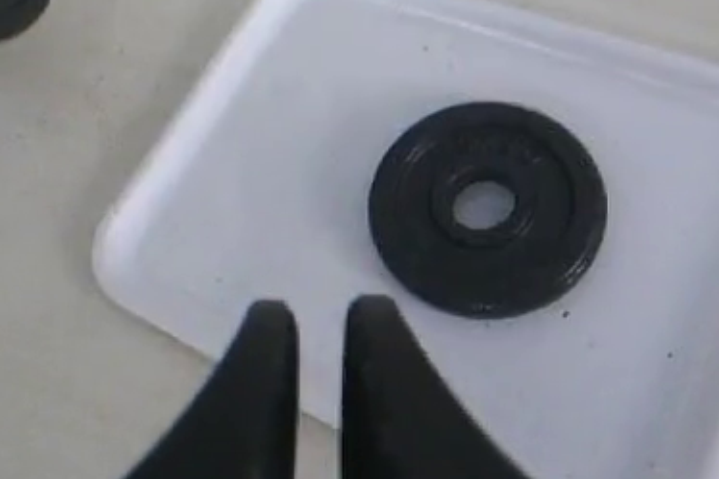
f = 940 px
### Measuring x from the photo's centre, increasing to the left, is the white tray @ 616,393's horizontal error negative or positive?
Negative

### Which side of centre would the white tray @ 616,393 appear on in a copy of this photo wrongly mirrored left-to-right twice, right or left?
Right

